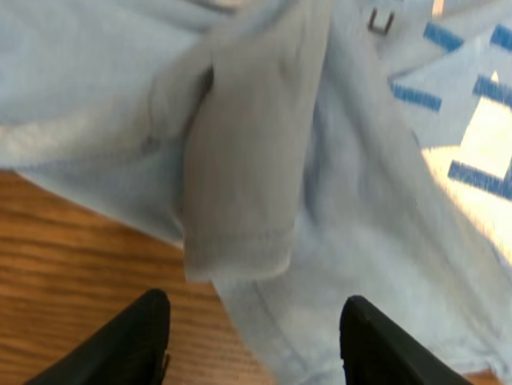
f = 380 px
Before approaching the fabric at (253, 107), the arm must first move 0 cm left and 4 cm up.
